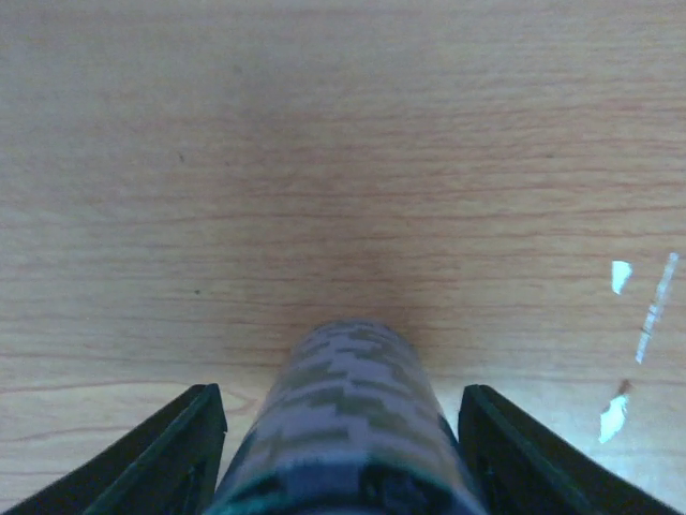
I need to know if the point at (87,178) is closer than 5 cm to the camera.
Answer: no
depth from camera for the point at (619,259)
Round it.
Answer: Close to 11 cm.
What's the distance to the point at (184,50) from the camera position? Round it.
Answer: I'd say 11 cm.
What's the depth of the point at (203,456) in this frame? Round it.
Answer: Approximately 8 cm.
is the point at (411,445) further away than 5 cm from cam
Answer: yes
